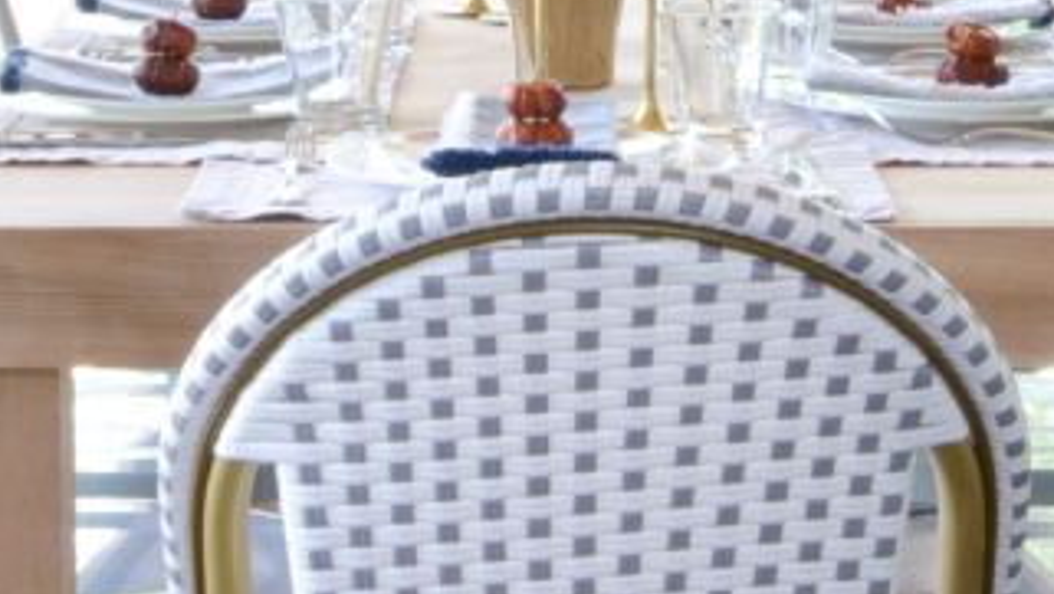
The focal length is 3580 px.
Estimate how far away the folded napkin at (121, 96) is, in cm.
269.5
